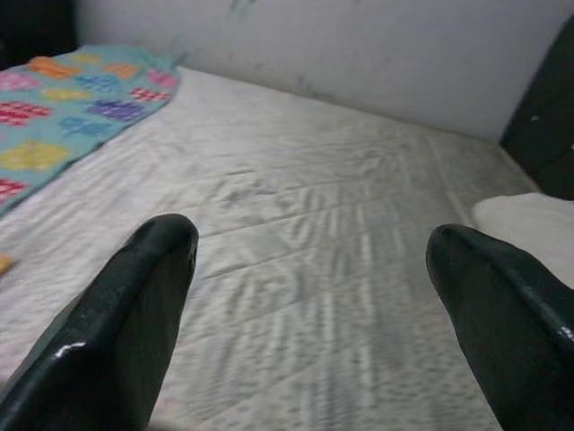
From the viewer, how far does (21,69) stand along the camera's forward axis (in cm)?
111.7

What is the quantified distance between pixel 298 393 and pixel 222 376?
9.6cm

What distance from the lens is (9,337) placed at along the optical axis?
1.455 ft

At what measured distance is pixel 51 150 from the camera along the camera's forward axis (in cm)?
80.1

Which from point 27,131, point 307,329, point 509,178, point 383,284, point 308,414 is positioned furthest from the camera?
point 509,178

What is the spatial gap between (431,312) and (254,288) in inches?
12.01

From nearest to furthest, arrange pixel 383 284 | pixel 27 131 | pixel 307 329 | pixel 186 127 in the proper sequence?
pixel 307 329
pixel 383 284
pixel 27 131
pixel 186 127

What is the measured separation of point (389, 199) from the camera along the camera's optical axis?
3.029 ft

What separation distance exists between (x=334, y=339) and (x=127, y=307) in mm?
508

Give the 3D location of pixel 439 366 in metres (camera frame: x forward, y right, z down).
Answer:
(0.530, 0.215, 0.220)

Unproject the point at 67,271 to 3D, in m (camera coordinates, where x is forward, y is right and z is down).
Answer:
(0.540, -0.333, 0.084)

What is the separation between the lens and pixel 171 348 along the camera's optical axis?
0.09 metres

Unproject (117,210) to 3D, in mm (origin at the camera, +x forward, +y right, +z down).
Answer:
(676, -322, -9)

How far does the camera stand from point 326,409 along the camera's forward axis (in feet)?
1.46

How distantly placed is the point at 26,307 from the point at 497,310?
1.882 feet

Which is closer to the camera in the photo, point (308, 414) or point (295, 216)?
point (308, 414)

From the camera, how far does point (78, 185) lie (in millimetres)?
717

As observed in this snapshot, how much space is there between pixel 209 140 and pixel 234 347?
25.55 inches

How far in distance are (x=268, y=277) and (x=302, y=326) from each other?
0.354 ft

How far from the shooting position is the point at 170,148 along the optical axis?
35.88 inches

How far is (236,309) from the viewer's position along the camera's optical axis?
54.3cm

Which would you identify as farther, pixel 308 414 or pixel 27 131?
pixel 27 131

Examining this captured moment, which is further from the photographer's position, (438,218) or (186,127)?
(186,127)
